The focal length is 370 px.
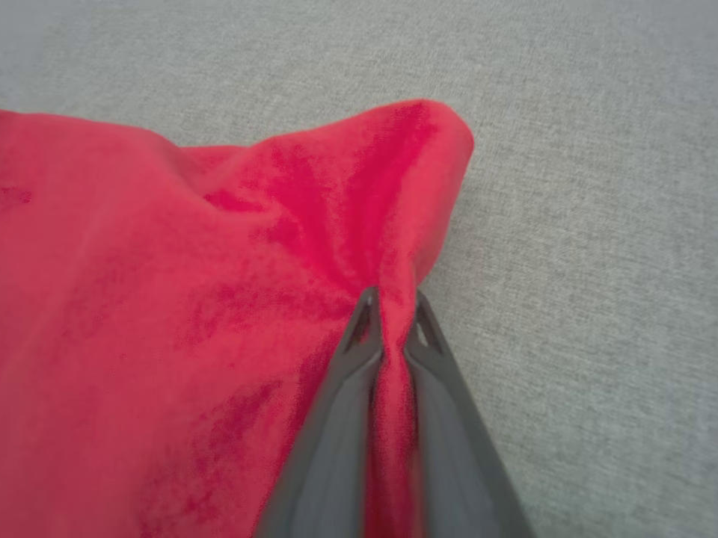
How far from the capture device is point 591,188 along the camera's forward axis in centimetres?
13.1

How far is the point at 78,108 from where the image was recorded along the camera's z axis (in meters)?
0.205

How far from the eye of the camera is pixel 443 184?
101 mm

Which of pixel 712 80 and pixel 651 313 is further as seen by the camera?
pixel 712 80

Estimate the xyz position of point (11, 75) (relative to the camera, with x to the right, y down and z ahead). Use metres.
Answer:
(-0.226, -0.126, 0.238)

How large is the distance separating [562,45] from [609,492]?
0.189m

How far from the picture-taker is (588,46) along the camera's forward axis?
170 millimetres

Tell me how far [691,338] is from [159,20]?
12.59 inches

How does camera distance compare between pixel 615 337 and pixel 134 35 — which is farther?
pixel 134 35

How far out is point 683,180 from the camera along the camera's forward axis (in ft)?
0.419

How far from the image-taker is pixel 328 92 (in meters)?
0.176

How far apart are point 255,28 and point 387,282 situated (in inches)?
7.87

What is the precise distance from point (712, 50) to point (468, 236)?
16.2 centimetres

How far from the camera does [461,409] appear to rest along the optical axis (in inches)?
2.51

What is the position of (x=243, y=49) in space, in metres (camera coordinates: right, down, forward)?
(-0.064, -0.121, 0.204)

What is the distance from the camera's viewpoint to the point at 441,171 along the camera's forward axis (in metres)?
0.101

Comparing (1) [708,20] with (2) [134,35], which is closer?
(1) [708,20]

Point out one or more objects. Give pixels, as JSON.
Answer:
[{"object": "garment", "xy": [123, 298]}]
